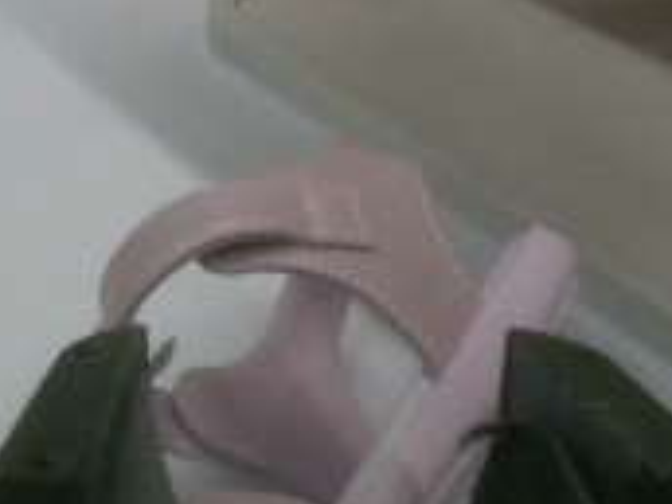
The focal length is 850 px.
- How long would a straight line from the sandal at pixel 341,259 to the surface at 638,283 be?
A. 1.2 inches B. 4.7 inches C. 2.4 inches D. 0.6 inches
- B.
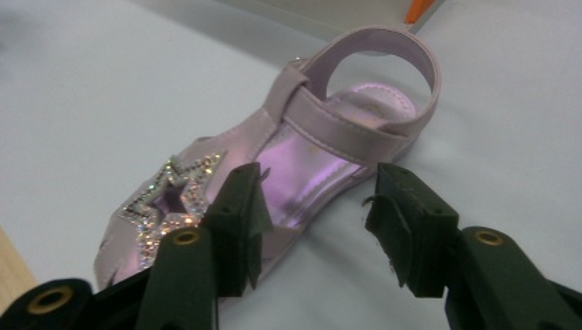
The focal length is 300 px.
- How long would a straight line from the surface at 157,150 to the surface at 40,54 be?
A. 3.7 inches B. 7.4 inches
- B.
